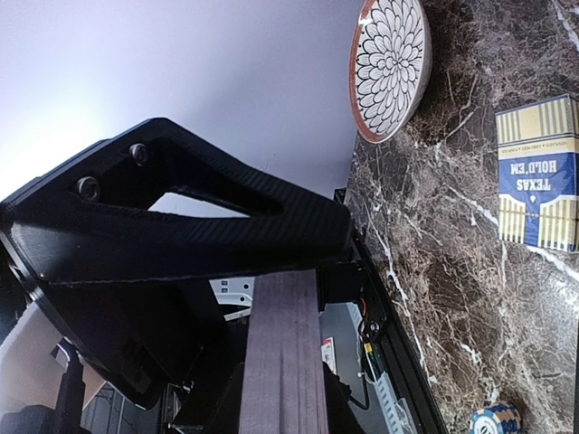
(1) Would you say the spot at (111, 91) lies more than 20 cm from where the camera is?
a) Yes b) No
Solution: a) Yes
(2) Which object lies further away from the lens, the spot at (229, 262) or the spot at (414, 156)?
a) the spot at (414, 156) b) the spot at (229, 262)
Solution: a) the spot at (414, 156)
(3) What distance separates the spot at (302, 139) from the camera?
a) 34.9 cm b) 88.9 cm c) 55.7 cm d) 21.9 cm
Solution: c) 55.7 cm
(4) What depth does the camera see the spot at (475, 377) at?
a) 20.9 cm b) 11.8 cm
Solution: a) 20.9 cm
(5) Compared with the spot at (110, 190), is the spot at (212, 378) farther from the camera?
a) Yes b) No
Solution: a) Yes
(6) Give me the direct distance from the spot at (212, 378) to the spot at (414, 156).
a) 30.8 cm b) 17.3 cm
Solution: a) 30.8 cm
(7) Distance between the spot at (110, 190) and the spot at (475, 377) please
a) 29.3 cm b) 7.0 cm c) 14.3 cm d) 60.1 cm
Solution: a) 29.3 cm
